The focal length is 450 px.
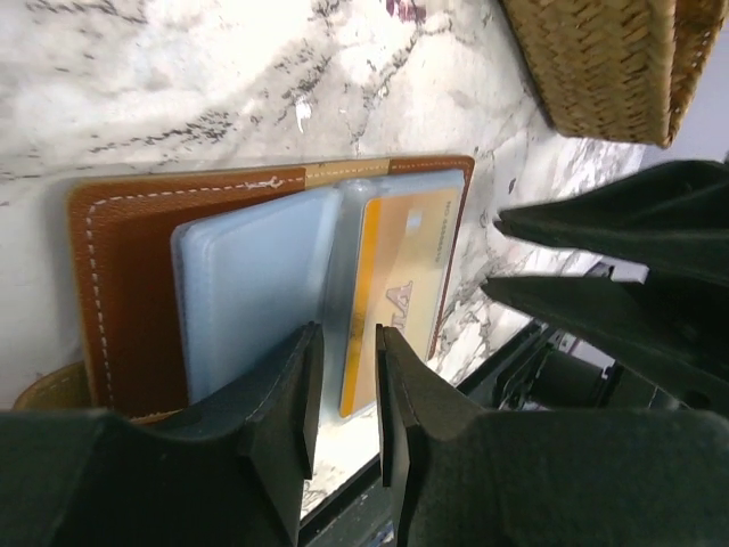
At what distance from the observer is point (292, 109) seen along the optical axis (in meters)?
0.118

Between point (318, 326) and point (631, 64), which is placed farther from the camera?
point (631, 64)

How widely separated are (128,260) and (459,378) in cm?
25.7

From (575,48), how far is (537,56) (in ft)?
0.069

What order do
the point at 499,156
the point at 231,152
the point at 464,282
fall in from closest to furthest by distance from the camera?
the point at 231,152 < the point at 499,156 < the point at 464,282

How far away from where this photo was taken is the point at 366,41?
0.129m

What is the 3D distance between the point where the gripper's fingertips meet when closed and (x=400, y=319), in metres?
0.035

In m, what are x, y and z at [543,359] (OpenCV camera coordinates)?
(0.177, 0.081, 0.448)

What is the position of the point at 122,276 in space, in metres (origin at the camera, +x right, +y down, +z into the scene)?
(-0.051, -0.001, 0.091)

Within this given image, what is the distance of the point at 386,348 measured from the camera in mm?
119

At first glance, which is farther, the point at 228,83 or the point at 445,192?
the point at 445,192

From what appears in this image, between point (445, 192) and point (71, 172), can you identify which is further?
point (445, 192)

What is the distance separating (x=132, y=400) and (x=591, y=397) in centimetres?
42.3

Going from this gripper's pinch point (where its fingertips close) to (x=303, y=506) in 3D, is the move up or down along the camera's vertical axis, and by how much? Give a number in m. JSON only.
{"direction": "down", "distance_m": 0.083}

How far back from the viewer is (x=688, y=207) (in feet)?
0.502

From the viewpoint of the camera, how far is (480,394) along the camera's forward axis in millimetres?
364

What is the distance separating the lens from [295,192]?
0.121 metres

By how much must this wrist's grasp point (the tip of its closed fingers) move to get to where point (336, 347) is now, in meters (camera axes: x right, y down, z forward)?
(-0.004, 0.005, 0.007)

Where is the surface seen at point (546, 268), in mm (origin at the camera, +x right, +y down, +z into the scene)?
(157, -9, 392)

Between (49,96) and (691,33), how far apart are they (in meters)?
0.320

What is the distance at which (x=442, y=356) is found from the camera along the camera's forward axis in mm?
268

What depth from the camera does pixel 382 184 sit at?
140 mm

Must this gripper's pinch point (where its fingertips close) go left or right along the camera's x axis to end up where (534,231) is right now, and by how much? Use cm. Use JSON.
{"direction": "right", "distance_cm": 6.5}

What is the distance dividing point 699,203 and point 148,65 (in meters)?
0.172

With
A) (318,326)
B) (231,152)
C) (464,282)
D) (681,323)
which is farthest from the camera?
(464,282)

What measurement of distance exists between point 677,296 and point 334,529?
0.202m

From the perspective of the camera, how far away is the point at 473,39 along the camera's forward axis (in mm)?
173
